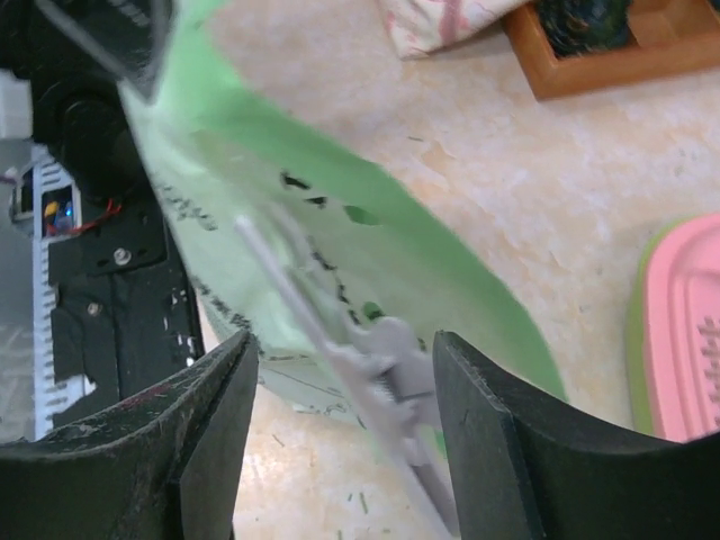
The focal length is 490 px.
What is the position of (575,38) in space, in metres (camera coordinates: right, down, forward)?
(0.201, -0.216, 0.450)

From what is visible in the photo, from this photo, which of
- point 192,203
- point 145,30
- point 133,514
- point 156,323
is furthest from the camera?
point 156,323

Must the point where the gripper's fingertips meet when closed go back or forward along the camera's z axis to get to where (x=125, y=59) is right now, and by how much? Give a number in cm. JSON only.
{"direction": "forward", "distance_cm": 5.2}

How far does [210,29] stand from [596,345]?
51.2 cm

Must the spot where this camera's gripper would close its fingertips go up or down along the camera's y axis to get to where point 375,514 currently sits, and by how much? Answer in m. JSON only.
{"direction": "down", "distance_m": 0.154}

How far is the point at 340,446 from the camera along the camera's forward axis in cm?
36.5

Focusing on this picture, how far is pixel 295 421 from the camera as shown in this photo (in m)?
0.374

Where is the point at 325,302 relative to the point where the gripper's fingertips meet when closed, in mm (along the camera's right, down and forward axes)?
(-9, -10, 30)

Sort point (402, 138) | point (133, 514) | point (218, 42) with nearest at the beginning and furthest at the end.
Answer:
point (133, 514) → point (402, 138) → point (218, 42)

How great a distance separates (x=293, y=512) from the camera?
1.141ft

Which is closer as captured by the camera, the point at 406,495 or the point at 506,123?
the point at 406,495

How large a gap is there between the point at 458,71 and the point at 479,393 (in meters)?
0.477

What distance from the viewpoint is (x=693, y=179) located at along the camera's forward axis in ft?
1.461

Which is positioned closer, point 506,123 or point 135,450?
point 135,450

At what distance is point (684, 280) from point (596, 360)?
10.5 centimetres

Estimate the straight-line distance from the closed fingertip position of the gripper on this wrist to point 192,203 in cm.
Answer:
8.0

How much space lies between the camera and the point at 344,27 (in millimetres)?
540

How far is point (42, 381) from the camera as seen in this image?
386 mm

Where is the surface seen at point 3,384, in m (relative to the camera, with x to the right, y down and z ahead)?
(-0.285, 0.091, 0.386)

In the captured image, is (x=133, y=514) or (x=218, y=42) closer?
(x=133, y=514)

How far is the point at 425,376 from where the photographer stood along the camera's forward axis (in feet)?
0.622

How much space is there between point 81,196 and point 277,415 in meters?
0.274

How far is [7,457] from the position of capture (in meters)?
0.041

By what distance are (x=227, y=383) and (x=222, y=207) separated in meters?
0.079

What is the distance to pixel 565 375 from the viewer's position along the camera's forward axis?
0.379 m

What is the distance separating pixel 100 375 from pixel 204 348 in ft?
0.270

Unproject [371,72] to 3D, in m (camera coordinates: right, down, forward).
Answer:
(0.012, -0.207, 0.511)
